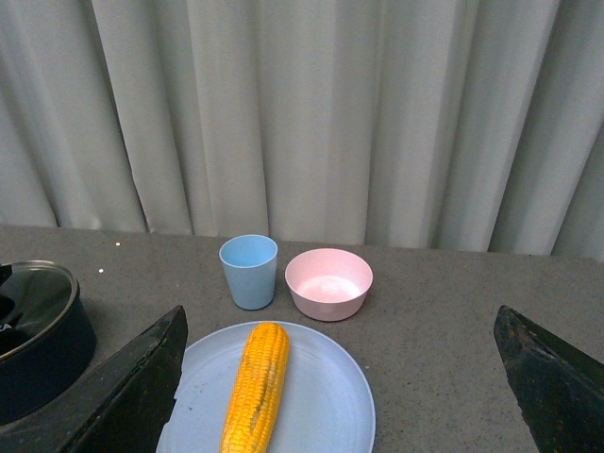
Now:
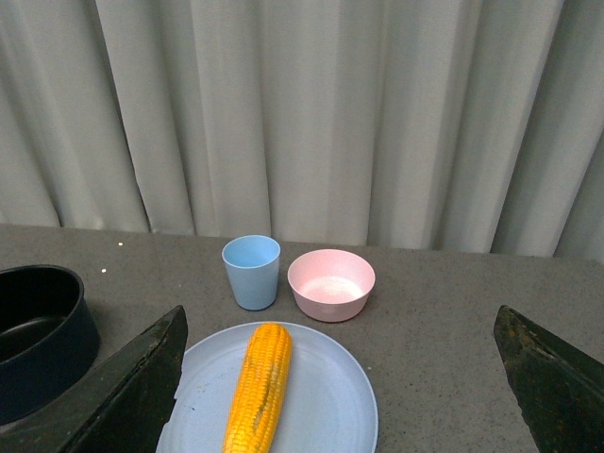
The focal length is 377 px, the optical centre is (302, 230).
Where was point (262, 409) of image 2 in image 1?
[259, 408]
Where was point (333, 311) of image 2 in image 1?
[331, 311]
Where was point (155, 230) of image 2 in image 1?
[152, 230]
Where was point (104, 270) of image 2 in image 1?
[101, 270]
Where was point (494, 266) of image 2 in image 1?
[491, 265]
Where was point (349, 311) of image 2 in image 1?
[347, 311]
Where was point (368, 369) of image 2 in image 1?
[365, 368]
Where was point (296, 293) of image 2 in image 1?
[294, 292]
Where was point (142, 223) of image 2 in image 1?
[140, 223]
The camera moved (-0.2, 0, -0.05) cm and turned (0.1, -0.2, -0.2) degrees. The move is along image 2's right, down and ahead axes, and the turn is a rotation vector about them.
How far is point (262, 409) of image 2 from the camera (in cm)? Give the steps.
Match in image 1: (259, 408)
Lens distortion: small
Without the rotation = (259, 408) rotated by (-0.1, 0.2, 0.2) degrees = (260, 409)
Shift in x = 260 - 262 = -2 px, too small to triangulate
Estimated depth ≈ 33.9 cm
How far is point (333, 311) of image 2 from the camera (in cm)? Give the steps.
Match in image 1: (331, 311)
Lens distortion: small
Without the rotation = (331, 311) rotated by (-0.1, 0.2, 0.2) degrees = (332, 312)
Shift in x = 332 - 333 = -1 px, too small to triangulate
Estimated depth ≈ 47.7 cm
